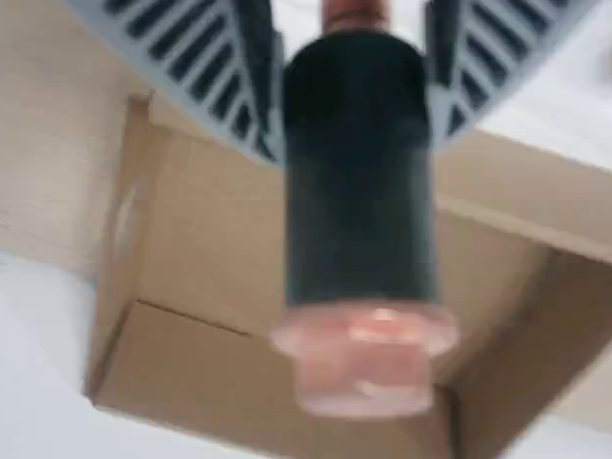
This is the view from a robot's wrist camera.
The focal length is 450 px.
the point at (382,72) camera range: 10.9 cm
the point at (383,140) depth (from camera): 10.4 cm
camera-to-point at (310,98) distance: 11.0 cm
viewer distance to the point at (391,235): 9.9 cm
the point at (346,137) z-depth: 10.3 cm
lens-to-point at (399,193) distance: 10.2 cm
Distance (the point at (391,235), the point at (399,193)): 1.1 cm
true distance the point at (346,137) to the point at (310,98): 1.5 cm
